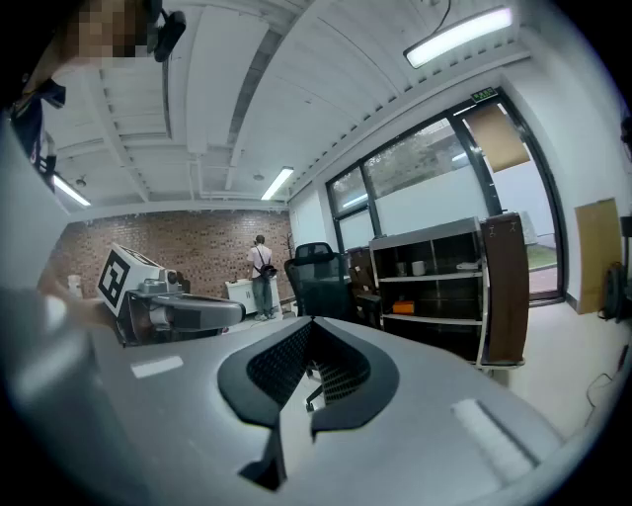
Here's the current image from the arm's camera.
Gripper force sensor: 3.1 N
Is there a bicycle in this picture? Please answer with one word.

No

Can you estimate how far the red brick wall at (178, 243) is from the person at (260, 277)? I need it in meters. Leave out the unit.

1.88

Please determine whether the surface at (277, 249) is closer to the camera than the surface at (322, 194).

no

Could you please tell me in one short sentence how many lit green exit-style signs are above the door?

There is one green sign above the door.

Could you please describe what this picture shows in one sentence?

A fisheye view shows a bright indoor room with a brick wall, a dark office chair, a shelf unit, large windows with a glass door, and a person standing in the background, with a dark gripper in the foreground.

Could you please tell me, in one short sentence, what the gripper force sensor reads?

The gripper force sensor reads 3.1 N.

